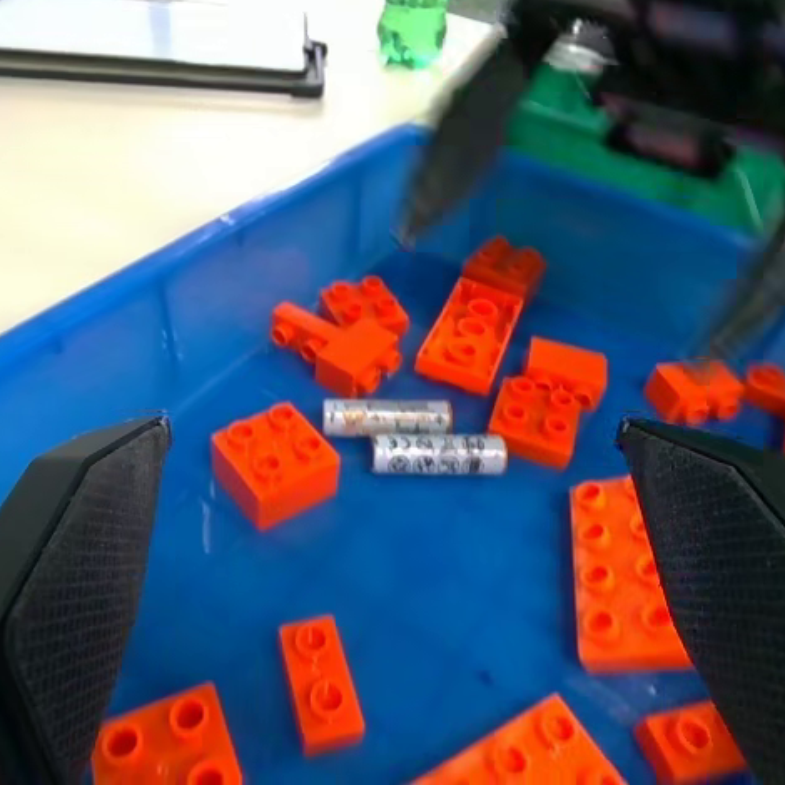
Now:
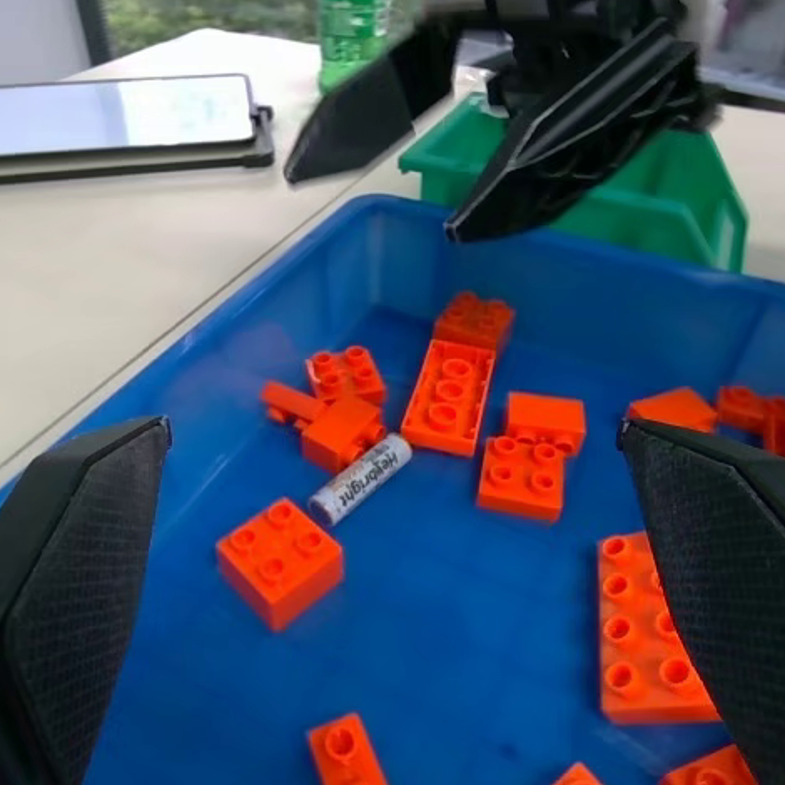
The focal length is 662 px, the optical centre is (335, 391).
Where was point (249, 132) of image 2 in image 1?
[301, 65]
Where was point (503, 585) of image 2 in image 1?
[498, 520]
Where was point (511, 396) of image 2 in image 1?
[534, 341]
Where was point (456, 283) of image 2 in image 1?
[493, 226]
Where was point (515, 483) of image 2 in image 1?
[527, 424]
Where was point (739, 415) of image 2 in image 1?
[766, 394]
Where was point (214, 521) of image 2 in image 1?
[212, 418]
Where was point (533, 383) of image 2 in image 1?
[558, 332]
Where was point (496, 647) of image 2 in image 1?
[483, 577]
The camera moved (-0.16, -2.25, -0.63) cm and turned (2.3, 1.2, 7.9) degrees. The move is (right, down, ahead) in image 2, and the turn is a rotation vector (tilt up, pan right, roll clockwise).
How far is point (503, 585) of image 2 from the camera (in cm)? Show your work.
Match in image 1: (498, 520)
Lens distortion: small
Corrected for the turn = (498, 520) rotated by (-2.3, -1.2, -7.9) degrees = (503, 524)
Shift in y = 524 - 585 = -61 px
Pixels from centre = 524 - 391 = 133 px
Depth = (focal length * move down - pixels from centre * move ahead) / shift = (662 * (-2.25) - 133 * (-0.63)) / (-61) = (-1489.5 - (-83.79)) / (-61) = -1405.71 / (-61) = 23.0 cm
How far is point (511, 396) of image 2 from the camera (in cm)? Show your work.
Match in image 1: (534, 341)
Lens distortion: small
Corrected for the turn = (534, 341) rotated by (-2.3, -1.2, -7.9) degrees = (512, 342)
Shift in y = 342 - 396 = -54 px
Pixels from centre = 342 - 391 = -49 px
Depth = (focal length * move down - pixels from centre * move ahead) / shift = (662 * (-2.25) - (-49) * (-0.63)) / (-54) = (-1489.5 - 30.87) / (-54) = -1520.37 / (-54) = 28.2 cm
